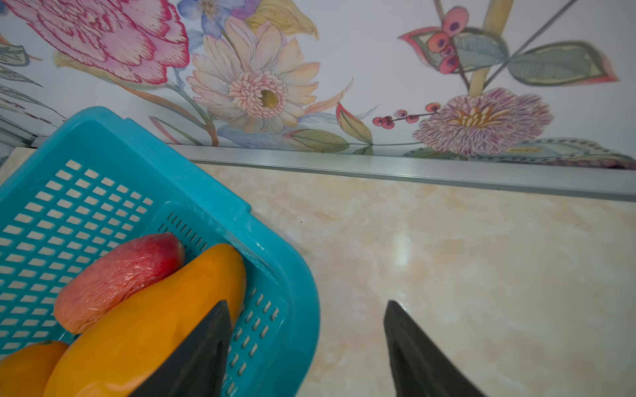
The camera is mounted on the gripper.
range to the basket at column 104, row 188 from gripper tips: 9.1 inches
